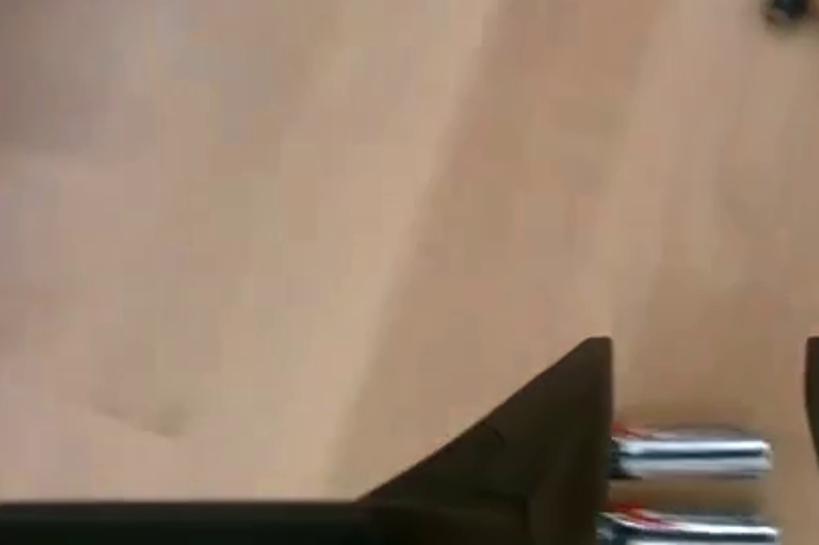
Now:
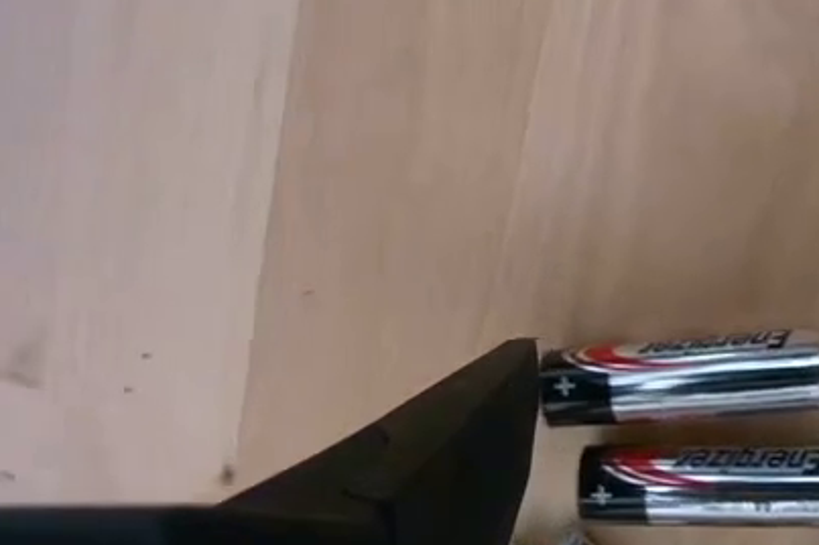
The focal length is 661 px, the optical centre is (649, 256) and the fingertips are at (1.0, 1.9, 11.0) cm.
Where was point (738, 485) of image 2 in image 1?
[698, 532]
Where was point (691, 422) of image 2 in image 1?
[669, 488]
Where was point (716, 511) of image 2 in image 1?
out of view
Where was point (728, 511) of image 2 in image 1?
out of view
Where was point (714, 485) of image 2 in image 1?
[682, 530]
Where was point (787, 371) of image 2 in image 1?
[734, 450]
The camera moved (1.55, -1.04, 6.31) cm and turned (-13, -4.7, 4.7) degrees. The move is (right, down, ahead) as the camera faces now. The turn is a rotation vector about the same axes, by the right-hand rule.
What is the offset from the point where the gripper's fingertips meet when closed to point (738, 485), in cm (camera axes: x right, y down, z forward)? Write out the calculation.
Same point in image 1: (698, 532)
Lens distortion: small
Without the rotation = (698, 532) rotated by (13, 4.7, -4.7) degrees = (764, 364)
Disparity in y = 364 − 485 = -121 px
Pixels from centre = 364 − 256 = 108 px
Depth = (focal length × move down − pixels from centre × move ahead) / disparity = (661 × (-1.04) − 108 × 6.31) / (-121) = (-687.44 − 681.48) / (-121) = -1368.92 / (-121) = 11.3 cm
Right of the camera = (x − centre x) × depth / focal length = (738 − 649) × 11.3 / 661 = 1.5 cm
Down from the camera = (y − centre y) × depth / focal length = (485 − 256) × 11.3 / 661 = 3.9 cm
From the fingertips = (right, down, depth) − fingertips = (1.5, 3.9, 11.3) − (1.0, 1.9, 11.0) = (0.5, 2.0, 0.3) cm
Between the fingers? no
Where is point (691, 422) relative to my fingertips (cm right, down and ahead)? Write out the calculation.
Same point in image 1: (669, 488)
Lens distortion: small
Without the rotation = (669, 488) rotated by (13, 4.7, -4.7) degrees = (733, 326)
Disparity in y = 326 − 422 = -96 px
Pixels from centre = 326 − 256 = 70 px
Depth = (focal length × move down − pixels from centre × move ahead) / disparity = (661 × (-1.04) − 70 × 6.31) / (-96) = (-687.44 − 441.7) / (-96) = -1129.14 / (-96) = 11.8 cm
Right of the camera = (x − centre x) × depth / focal length = (691 − 649) × 11.8 / 661 = 0.7 cm
Down from the camera = (y − centre y) × depth / focal length = (422 − 256) × 11.8 / 661 = 3.0 cm
From the fingertips = (right, down, depth) − fingertips = (0.7, 3.0, 11.8) − (1.0, 1.9, 11.0) = (-0.3, 1.1, 0.8) cm
Between the fingers? maybe
